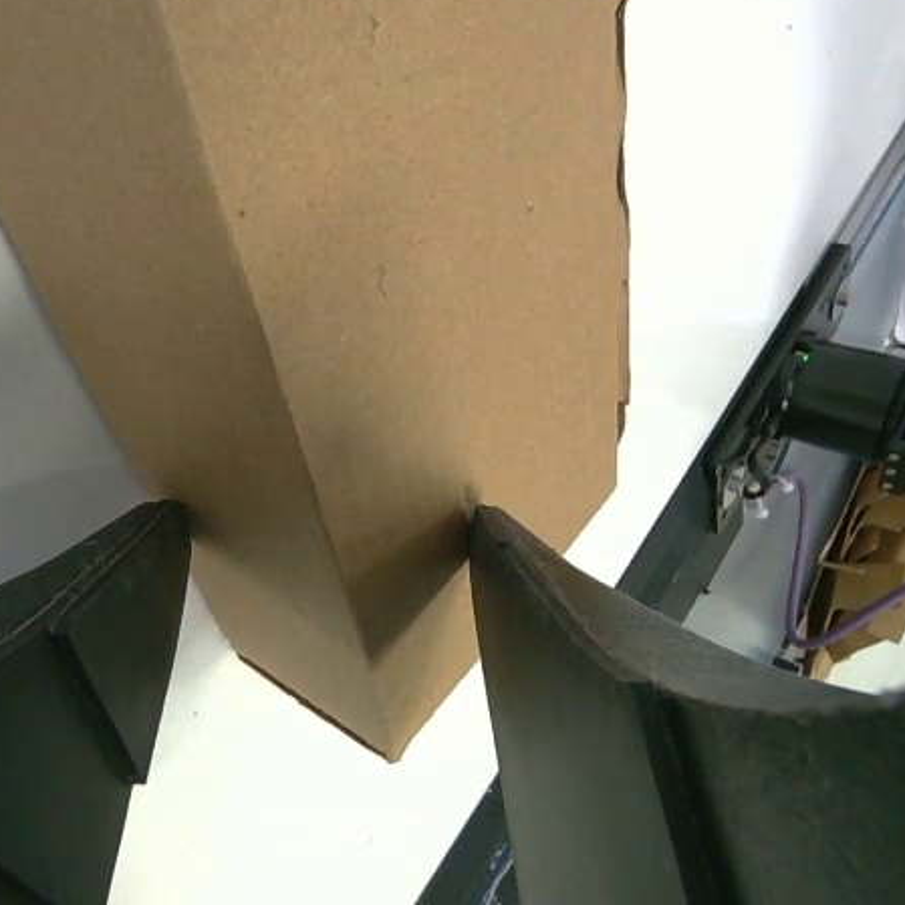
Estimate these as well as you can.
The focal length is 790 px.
Q1. fingers to the box located at (303, 180) how far
Use a full sentence.
A1. Measured at the fingertips, my distance to the box located at (303, 180) is 7.4 centimeters.

